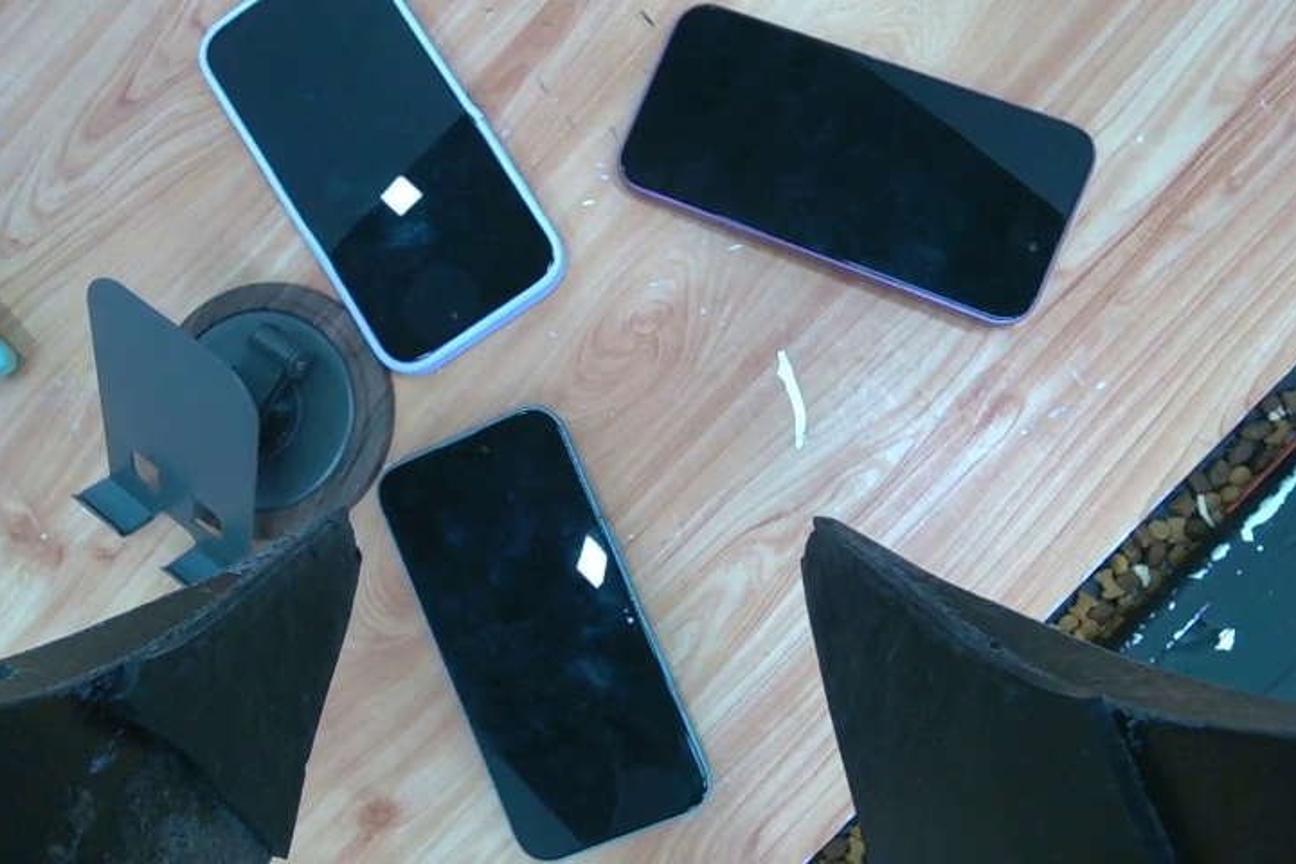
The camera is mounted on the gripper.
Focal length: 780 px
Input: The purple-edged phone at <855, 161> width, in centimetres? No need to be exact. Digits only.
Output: 7
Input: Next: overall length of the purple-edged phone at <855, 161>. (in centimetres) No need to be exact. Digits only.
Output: 15
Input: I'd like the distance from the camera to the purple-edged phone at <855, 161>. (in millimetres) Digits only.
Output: 259
